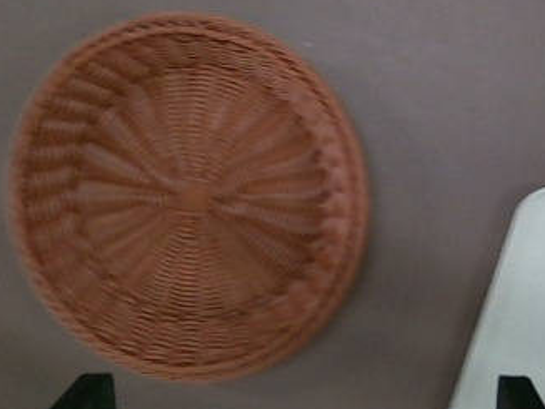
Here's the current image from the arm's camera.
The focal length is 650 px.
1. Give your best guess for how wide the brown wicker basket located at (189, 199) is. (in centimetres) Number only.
28.9
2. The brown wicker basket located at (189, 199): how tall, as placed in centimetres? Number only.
5.7
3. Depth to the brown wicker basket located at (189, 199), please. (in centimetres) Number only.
55.4
